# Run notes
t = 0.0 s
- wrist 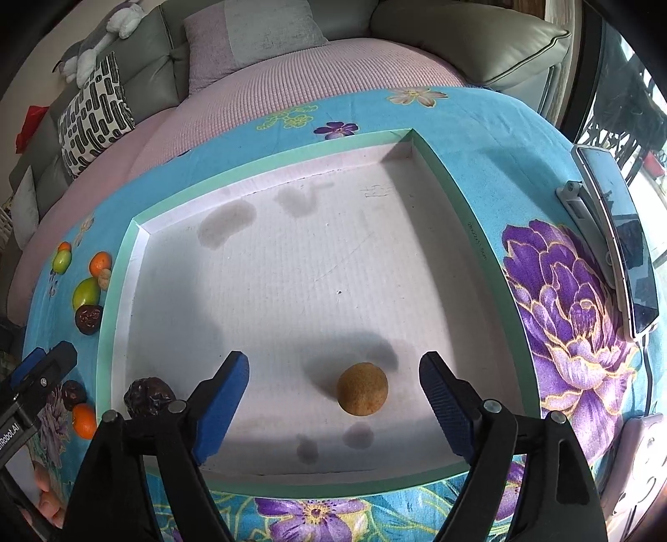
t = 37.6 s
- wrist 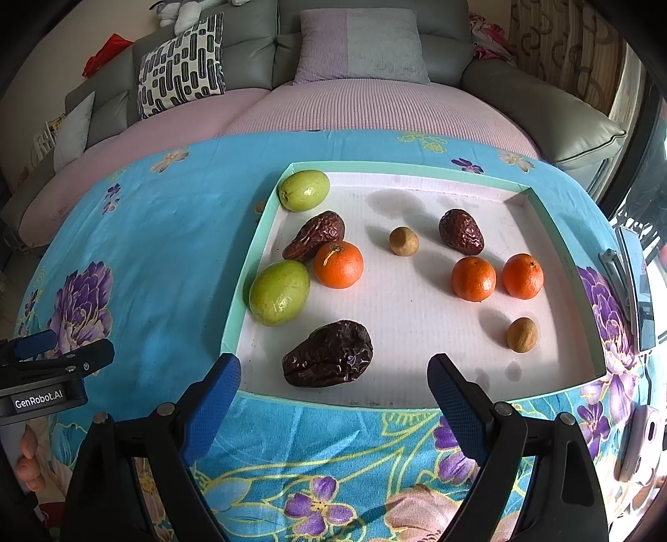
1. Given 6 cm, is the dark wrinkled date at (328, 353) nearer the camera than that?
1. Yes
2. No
2
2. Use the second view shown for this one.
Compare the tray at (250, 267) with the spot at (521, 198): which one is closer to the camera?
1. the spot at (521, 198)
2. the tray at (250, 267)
2
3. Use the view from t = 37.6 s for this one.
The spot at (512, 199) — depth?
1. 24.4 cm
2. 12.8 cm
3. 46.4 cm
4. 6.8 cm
1
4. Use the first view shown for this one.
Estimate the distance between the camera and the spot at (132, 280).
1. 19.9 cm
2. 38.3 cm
1
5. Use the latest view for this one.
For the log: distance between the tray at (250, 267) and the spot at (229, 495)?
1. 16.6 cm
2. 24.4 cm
1
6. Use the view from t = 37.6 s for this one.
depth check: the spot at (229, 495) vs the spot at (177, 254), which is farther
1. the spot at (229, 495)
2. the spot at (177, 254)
2
